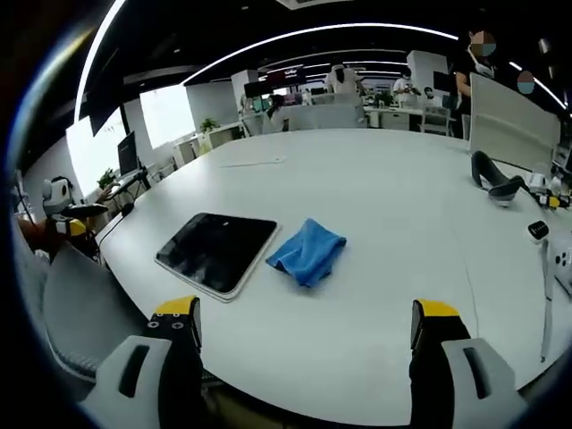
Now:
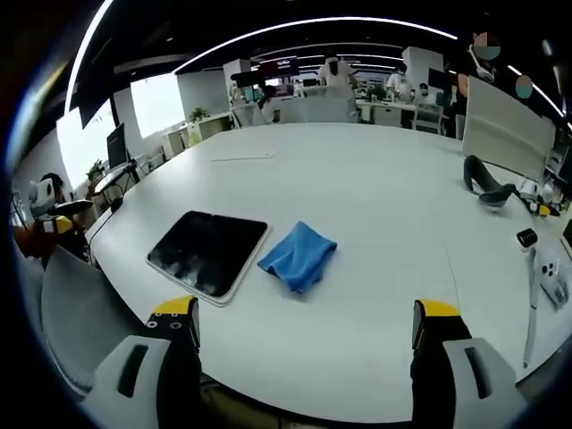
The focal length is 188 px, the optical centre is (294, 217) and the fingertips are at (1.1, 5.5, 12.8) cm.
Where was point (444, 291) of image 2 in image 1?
[456, 287]
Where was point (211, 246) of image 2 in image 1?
[219, 245]
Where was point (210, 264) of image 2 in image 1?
[217, 262]
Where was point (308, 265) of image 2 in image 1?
[317, 259]
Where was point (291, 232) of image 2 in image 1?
[301, 230]
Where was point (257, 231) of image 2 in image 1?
[267, 230]
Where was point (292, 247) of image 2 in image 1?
[301, 244]
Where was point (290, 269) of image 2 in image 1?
[298, 263]
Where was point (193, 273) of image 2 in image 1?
[201, 271]
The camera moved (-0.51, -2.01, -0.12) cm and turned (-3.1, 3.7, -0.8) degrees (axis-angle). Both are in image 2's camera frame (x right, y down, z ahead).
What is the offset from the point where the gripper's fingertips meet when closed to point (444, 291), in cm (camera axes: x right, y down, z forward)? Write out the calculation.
In image 1: (456, 287)
Lens distortion: too large to triangulate
Depth by eye ≈ 18.0 cm
Right of the camera ≈ 20.4 cm
Down from the camera ≈ 10.2 cm
From the fingertips = (right, down, depth) - fingertips = (20.4, 10.2, 18.0) - (1.1, 5.5, 12.8) = (19.3, 4.7, 5.2) cm
Is that point where the fingertips would close? no
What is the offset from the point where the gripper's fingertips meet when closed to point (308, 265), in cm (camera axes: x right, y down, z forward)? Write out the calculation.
In image 1: (317, 259)
Lens distortion: small
With the camera's turn undone = (317, 259) rotated by (3.1, -3.7, 0.8) degrees = (304, 248)
Parallax in y = 248 - 265 = -17 px
Pixels from centre = 248 - 217 = 31 px
Depth = (focal length × move down - pixels from centre × move ahead) / parallax = (188 × (-2.01) - 31 × (-0.12)) / (-17) = (-377.88 - (-3.72)) / (-17) = -374.16 / (-17) = 22.0 cm
Right of the camera ≈ 1.7 cm
Down from the camera ≈ 5.8 cm
From the fingertips = (right, down, depth) - fingertips = (1.7, 5.8, 22.0) - (1.1, 5.5, 12.8) = (0.6, 0.3, 9.2) cm
Is that point where the fingertips would close? no
